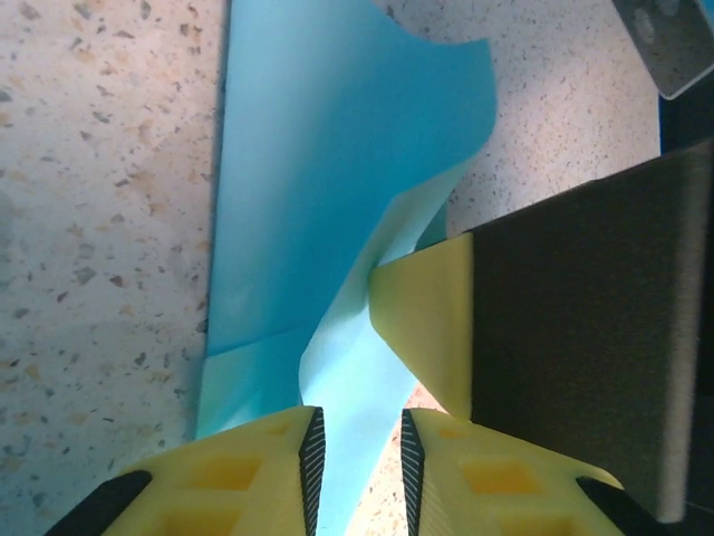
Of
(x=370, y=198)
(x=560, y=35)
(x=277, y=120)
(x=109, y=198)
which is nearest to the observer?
(x=109, y=198)

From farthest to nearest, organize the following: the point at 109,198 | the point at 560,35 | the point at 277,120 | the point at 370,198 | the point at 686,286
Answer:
the point at 560,35, the point at 370,198, the point at 277,120, the point at 109,198, the point at 686,286

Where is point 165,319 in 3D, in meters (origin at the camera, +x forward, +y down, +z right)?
(0.091, 0.011, -0.040)

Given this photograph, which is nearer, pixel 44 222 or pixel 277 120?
pixel 44 222

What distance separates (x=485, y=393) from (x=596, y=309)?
0.024 meters

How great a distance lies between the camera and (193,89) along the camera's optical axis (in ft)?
0.304

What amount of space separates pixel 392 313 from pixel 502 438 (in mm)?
38

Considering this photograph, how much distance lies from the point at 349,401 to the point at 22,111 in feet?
0.341

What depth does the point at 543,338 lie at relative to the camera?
0.237 ft

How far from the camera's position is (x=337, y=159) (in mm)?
123

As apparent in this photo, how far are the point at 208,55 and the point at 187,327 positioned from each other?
6.0 centimetres

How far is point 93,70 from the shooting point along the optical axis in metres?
0.079

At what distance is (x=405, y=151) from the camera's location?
5.68 inches

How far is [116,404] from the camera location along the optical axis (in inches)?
3.33

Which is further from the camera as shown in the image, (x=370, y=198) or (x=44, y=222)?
(x=370, y=198)

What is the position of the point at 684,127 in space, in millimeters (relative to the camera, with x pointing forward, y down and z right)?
(422, -137, 322)

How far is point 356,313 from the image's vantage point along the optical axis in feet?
0.427

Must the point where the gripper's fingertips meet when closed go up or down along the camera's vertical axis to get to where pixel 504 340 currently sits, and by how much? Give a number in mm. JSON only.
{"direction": "up", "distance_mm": 22}

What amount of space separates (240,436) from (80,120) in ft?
0.208

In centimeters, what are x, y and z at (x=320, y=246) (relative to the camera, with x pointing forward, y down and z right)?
(12.0, -0.6, -1.0)

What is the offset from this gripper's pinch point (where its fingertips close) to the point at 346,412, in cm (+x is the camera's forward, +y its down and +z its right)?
(3.7, 0.9, -0.4)

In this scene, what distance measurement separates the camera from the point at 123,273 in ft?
0.277

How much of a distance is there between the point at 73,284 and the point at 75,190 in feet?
0.056

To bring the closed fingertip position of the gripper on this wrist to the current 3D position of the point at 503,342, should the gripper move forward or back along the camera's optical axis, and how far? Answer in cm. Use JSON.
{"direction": "back", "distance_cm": 1.7}

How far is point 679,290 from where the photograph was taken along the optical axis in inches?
2.45

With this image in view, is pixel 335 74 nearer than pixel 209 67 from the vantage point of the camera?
No

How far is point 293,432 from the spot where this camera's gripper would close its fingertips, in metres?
0.022
